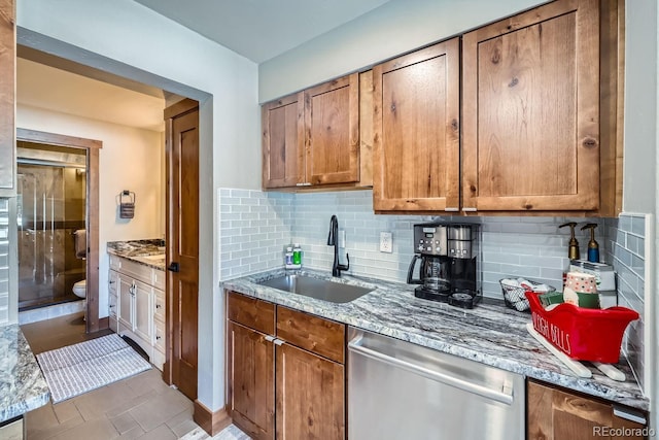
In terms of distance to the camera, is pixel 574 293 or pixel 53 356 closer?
pixel 574 293

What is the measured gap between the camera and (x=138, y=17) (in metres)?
1.53

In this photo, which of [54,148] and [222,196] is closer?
[222,196]

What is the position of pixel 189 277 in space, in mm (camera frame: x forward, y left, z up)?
(2127, 1007, -416)

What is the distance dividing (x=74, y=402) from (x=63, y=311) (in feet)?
7.68

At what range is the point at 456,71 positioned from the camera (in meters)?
1.34

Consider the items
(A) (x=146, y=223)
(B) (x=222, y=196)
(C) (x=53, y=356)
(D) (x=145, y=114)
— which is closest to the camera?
(B) (x=222, y=196)

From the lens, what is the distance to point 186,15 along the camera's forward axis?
1.61m

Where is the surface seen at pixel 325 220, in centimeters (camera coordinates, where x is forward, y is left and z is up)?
(227, 3, 0)

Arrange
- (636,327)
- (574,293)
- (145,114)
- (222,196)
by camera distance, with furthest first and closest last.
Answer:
(145,114), (222,196), (574,293), (636,327)

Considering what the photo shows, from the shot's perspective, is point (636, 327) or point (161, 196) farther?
point (161, 196)

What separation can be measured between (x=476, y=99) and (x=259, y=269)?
1697 millimetres

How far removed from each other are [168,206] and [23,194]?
9.53ft

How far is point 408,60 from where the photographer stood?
4.87 feet

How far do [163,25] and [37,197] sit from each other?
12.1 ft

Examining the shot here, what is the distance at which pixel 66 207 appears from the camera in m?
4.02

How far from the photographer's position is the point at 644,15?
2.76ft

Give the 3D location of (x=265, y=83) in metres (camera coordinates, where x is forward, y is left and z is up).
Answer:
(2.10, 0.46, 0.97)

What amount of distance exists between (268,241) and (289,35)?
1.38 meters

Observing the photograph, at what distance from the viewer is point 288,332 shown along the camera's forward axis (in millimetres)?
1562

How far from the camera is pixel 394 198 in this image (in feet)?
5.09

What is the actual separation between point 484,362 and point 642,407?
0.37 meters

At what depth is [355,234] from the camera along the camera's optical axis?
6.91 ft
